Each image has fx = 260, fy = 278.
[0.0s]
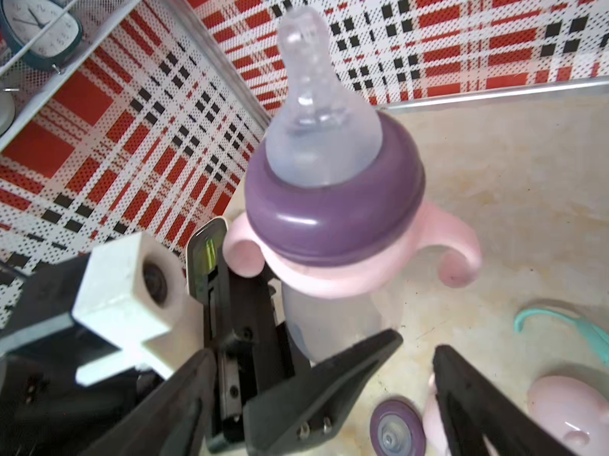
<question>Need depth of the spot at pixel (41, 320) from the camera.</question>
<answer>9.2 centimeters</answer>
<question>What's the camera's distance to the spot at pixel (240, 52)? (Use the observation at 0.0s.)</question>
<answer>65.9 centimeters</answer>
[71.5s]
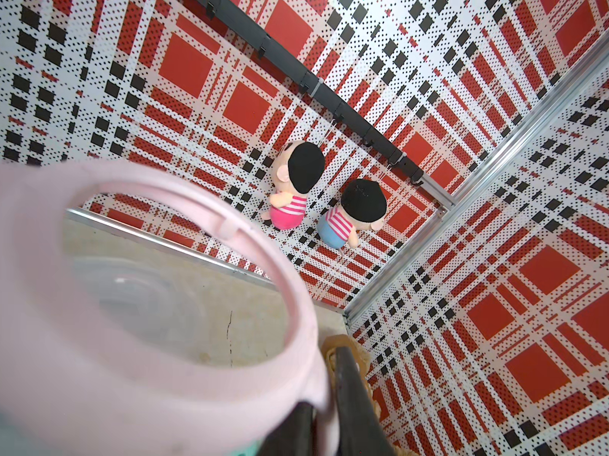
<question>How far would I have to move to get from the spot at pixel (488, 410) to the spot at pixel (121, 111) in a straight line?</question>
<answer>87.3 centimeters</answer>
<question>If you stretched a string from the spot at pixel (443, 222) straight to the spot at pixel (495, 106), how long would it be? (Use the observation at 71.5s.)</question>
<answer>28.5 centimeters</answer>
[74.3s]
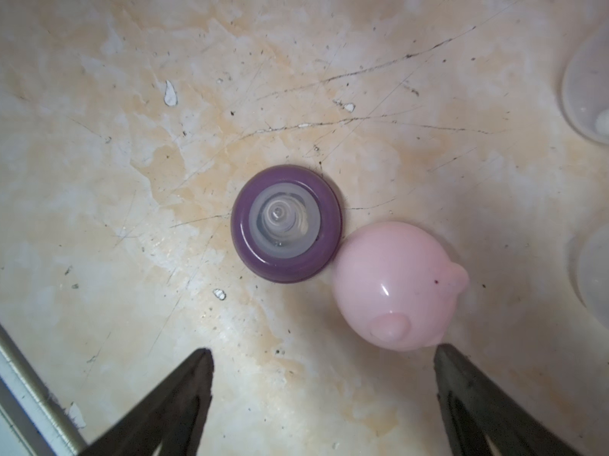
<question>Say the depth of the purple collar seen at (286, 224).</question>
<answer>13.7 centimeters</answer>
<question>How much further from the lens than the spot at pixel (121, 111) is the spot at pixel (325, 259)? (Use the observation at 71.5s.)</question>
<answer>26.8 centimeters</answer>
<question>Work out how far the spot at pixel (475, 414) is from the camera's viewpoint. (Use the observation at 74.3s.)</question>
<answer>7.0 centimeters</answer>
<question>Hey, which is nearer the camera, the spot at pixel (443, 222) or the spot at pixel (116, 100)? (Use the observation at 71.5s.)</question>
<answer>The spot at pixel (116, 100)</answer>
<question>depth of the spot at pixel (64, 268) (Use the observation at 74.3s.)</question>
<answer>16.6 centimeters</answer>
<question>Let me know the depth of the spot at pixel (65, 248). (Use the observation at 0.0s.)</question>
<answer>51.5 centimeters</answer>
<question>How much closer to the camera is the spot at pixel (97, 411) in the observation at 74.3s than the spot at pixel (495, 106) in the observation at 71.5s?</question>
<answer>40.2 centimeters</answer>
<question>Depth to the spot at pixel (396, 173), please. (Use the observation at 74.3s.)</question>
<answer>17.0 centimeters</answer>
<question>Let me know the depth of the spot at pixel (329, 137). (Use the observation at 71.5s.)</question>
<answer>55.6 centimeters</answer>
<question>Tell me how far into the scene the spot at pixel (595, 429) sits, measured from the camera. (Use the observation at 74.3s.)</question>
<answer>15.6 centimeters</answer>
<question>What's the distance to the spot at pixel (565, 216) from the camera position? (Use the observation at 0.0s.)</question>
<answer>33.0 centimeters</answer>
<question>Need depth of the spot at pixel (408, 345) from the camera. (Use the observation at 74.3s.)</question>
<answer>12.5 centimeters</answer>
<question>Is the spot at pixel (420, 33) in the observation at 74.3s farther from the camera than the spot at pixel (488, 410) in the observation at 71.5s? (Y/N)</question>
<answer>N</answer>
